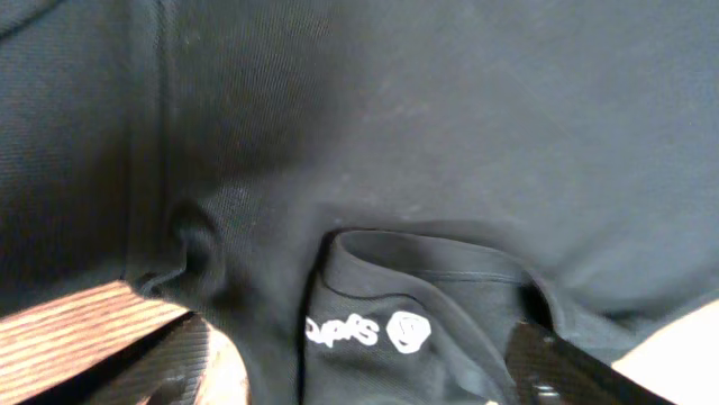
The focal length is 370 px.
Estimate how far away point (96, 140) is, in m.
0.112
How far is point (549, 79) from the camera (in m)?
0.143
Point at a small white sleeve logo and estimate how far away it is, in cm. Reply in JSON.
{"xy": [408, 326], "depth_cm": 15.1}
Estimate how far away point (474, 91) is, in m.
0.137
